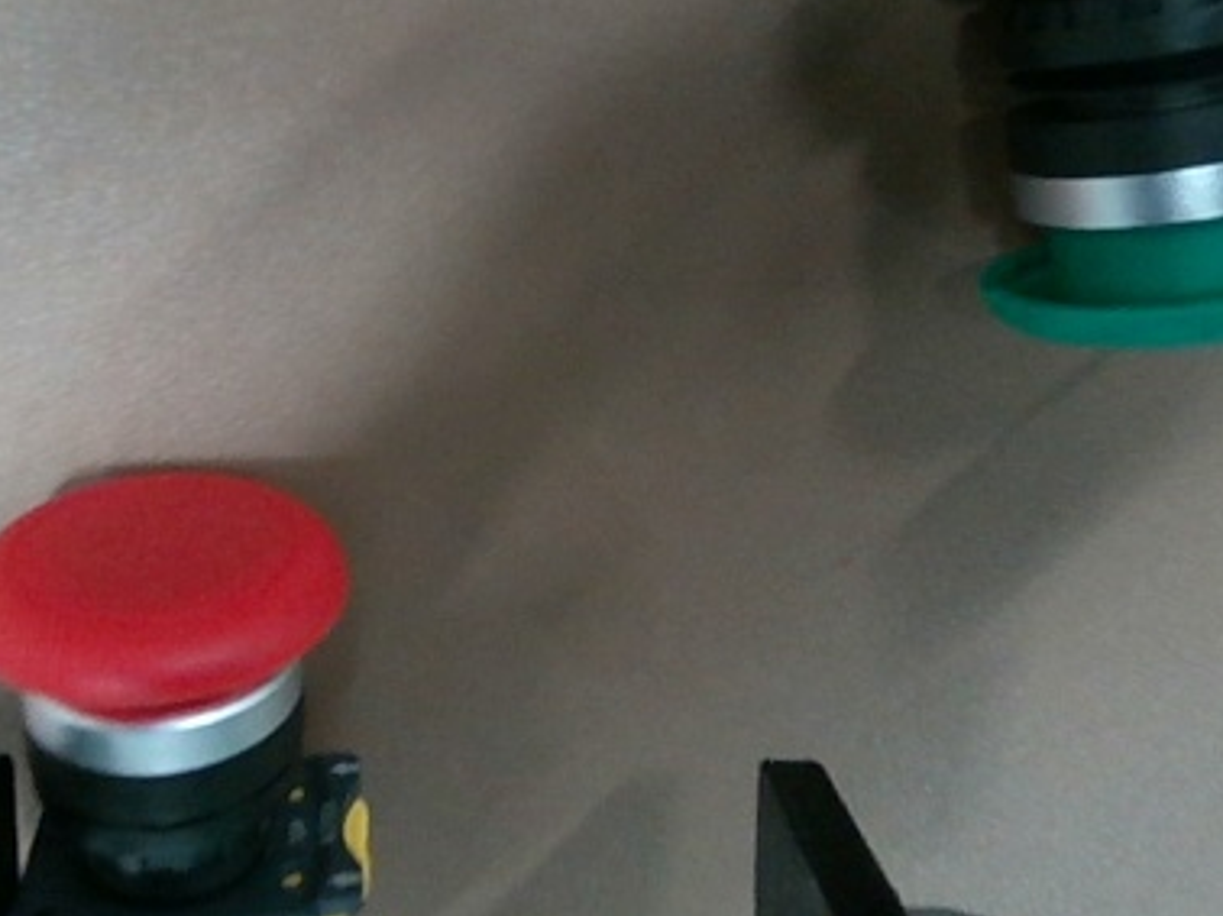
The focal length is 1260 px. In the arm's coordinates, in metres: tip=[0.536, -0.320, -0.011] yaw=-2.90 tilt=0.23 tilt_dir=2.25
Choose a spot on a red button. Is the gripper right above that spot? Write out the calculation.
Red button: pixel (160, 639)
Spot straight below the gripper: (390, 782)
Offset right in the image ≈ -0.023 m
Offset up in the image ≈ 0.040 m
Image right, in the arm's axes = (cos(yaw), sin(yaw)) = (cos(-2.90), sin(-2.90)) = (-0.971, -0.239)
Image up, in the arm's axes = (-sin(yaw), cos(yaw)) = (0.239, -0.971)
Move = offset right * image right + offset up * image up = -0.023 * (-0.971, -0.239) + 0.040 * (0.239, -0.971) = (0.032, -0.033) m
Target = tip + move = (0.536, -0.320) + (0.032, -0.033) = (0.568, -0.353) m
Distance to move = sqrt(0.032^2 + (-0.033)^2) = 0.046 m
Lined up (within 0.02 m)? 0.046 >= 0.02, so no
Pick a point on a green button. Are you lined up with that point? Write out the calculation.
Green button: pixel (1156, 8)
Spot straight below the gripper: (390, 782)
Offset right in the image ≈ 0.075 m
Offset up in the image ≈ 0.099 m
Image right, in the arm's axes = (cos(yaw), sin(yaw)) = (cos(-2.90), sin(-2.90)) = (-0.971, -0.239)
Image up, in the arm's axes = (-sin(yaw), cos(yaw)) = (0.239, -0.971)
Move = offset right * image right + offset up * image up = 0.075 * (-0.971, -0.239) + 0.099 * (0.239, -0.971) = (-0.049, -0.114) m
Target = tip + move = (0.536, -0.320) + (-0.049, -0.114) = (0.487, -0.434) m
Distance to move = sqrt((-0.049)^2 + (-0.114)^2) = 0.124 m
Lined up (within 0.02 m)? 0.124 >= 0.02, so no
